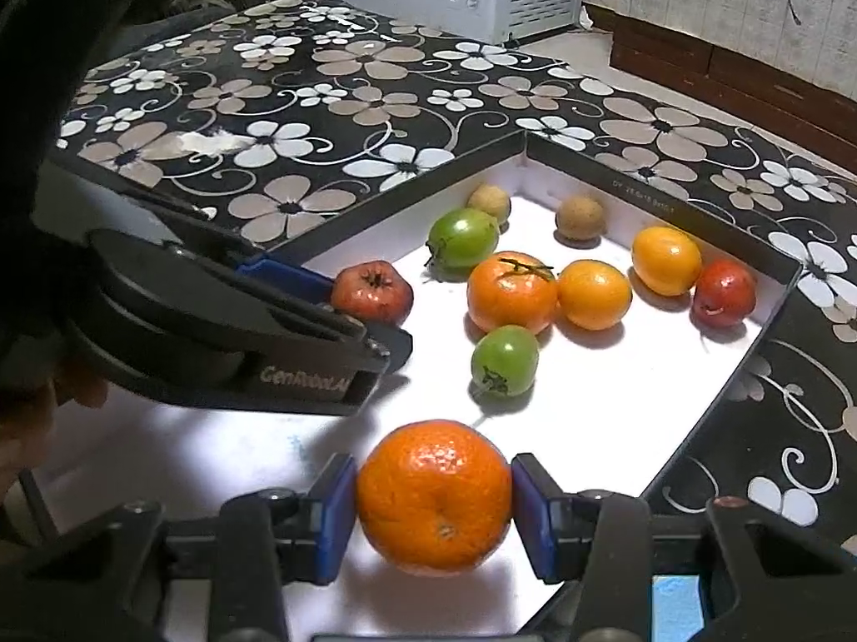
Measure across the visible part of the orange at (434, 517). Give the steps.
Real span ~ 3.6 cm
Edge pixels: (434, 420), (434, 574)
Span in the image = 574 - 420 = 154 px
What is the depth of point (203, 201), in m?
0.361
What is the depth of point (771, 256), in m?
0.263
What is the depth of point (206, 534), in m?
0.087
